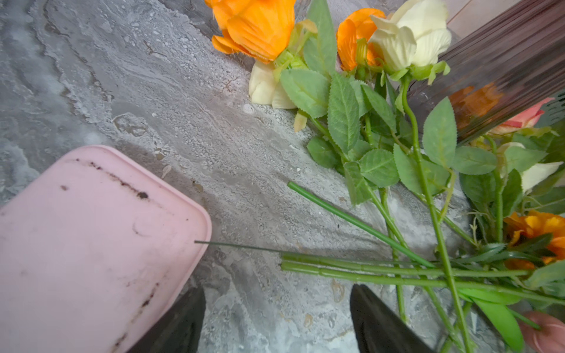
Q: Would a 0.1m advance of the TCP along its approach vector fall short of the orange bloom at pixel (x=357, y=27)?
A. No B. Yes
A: B.
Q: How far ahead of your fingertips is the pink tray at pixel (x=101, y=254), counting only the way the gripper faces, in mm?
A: 8mm
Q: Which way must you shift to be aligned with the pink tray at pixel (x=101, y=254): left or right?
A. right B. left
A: B.
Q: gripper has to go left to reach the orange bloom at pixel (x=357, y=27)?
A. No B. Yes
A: A.
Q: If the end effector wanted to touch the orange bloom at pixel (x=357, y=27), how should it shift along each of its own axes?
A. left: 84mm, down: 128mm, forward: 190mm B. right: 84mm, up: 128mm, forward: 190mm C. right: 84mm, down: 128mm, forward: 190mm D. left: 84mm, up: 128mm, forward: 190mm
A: B.
